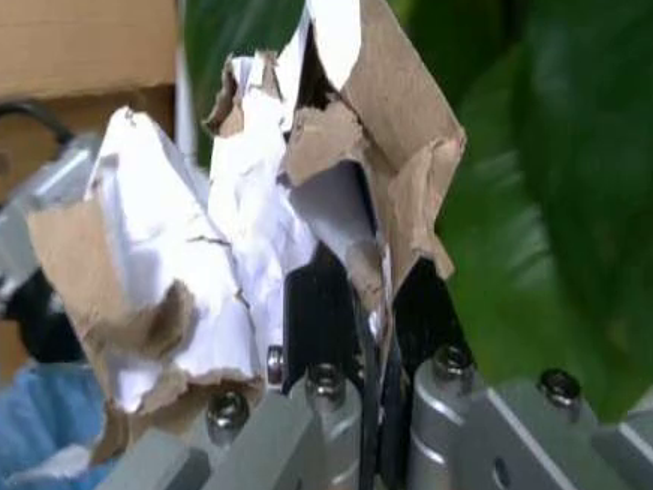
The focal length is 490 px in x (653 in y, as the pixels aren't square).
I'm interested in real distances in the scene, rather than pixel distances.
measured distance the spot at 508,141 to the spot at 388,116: 217mm
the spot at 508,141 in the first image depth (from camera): 310mm
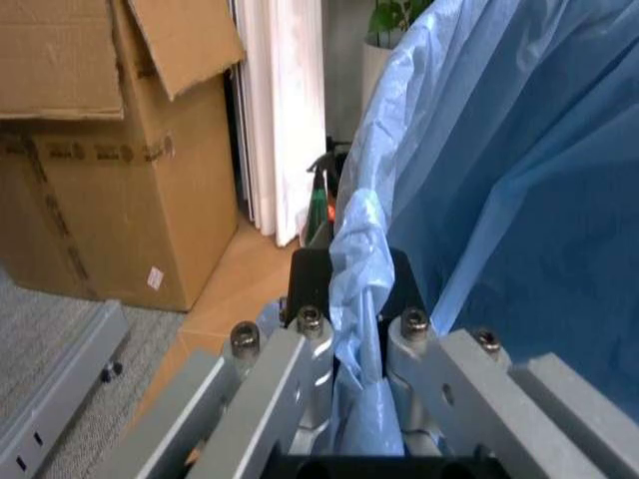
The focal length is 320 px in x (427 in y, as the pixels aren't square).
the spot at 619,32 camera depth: 142mm
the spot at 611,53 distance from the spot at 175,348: 764mm
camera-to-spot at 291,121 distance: 864mm
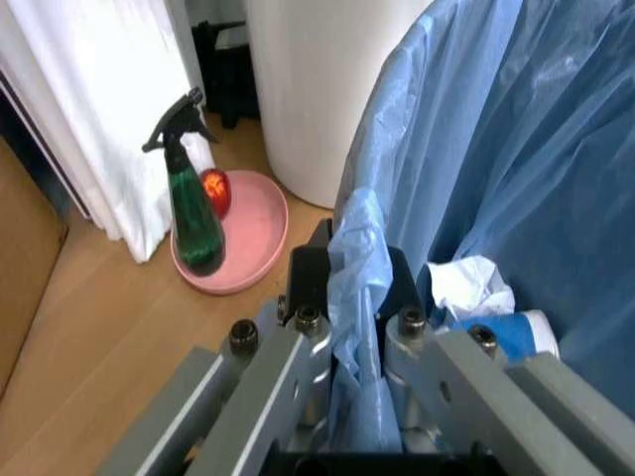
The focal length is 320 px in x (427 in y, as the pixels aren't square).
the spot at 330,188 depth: 585mm
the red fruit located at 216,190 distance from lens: 552mm
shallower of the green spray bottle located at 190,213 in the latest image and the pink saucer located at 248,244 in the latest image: the green spray bottle
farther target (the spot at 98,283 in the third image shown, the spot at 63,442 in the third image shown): the spot at 98,283 in the third image shown
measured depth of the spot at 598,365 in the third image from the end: 294mm
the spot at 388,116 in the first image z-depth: 119mm
